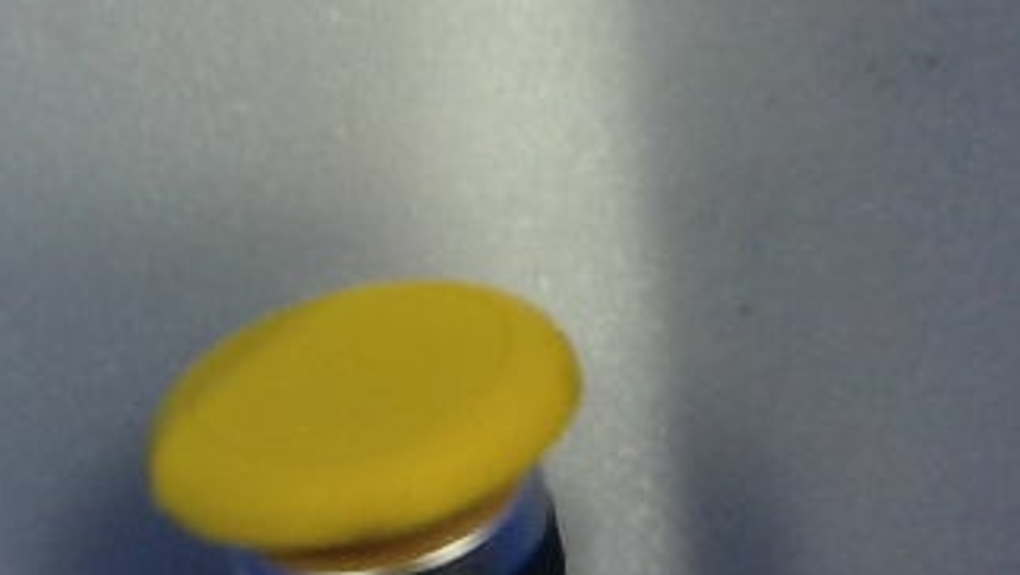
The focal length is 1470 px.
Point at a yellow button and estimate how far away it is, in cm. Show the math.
Position in the image: (364, 415)
Endpoints: (153, 451), (577, 380)
Apparent span = √((577 − 153)² + (451 − 380)²) = 430 px
Real span ≈ 4.0 cm
Distance = focal length × real span ÷ apparent span = 1470 × 4.0 ÷ 430 = 13.7 cm
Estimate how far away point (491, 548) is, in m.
0.134
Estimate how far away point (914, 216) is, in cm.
15.5
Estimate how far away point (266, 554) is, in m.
0.134
